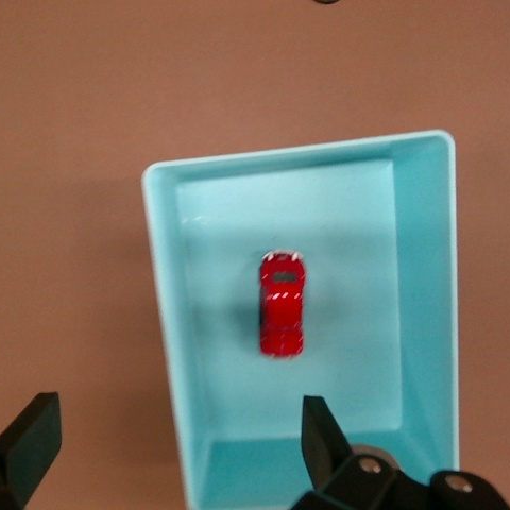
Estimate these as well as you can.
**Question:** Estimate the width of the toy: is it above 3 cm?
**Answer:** Yes

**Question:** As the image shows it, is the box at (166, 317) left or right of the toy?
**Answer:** left

